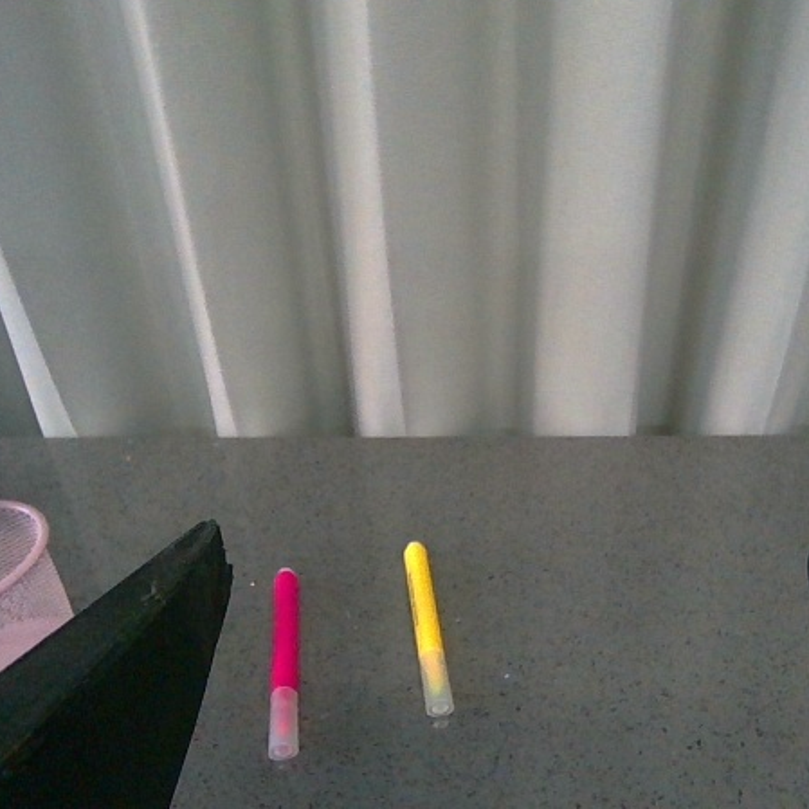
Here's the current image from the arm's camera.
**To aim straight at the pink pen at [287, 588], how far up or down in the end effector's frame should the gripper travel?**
down by 0.285 m

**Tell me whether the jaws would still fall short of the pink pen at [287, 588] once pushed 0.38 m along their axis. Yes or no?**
no

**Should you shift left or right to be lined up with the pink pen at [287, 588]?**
left

